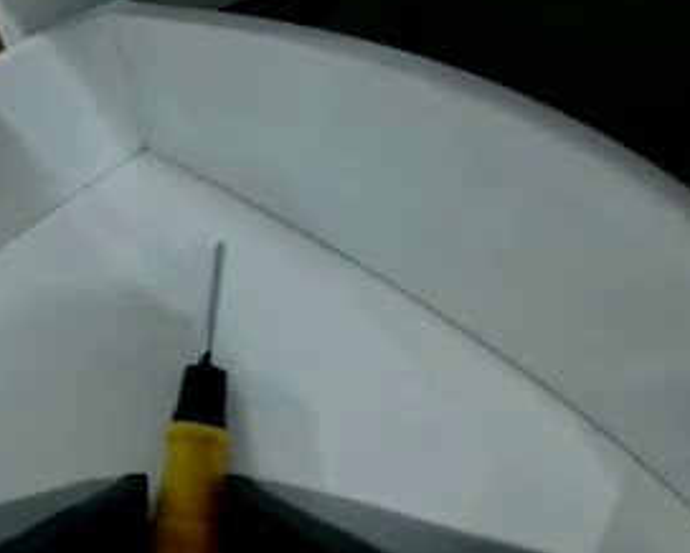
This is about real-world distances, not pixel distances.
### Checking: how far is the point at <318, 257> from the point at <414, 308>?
approx 4.4 centimeters

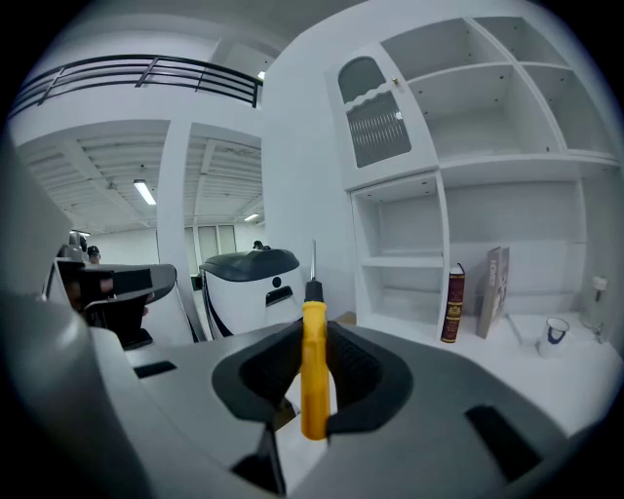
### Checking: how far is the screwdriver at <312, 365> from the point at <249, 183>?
approx 396.2 centimeters

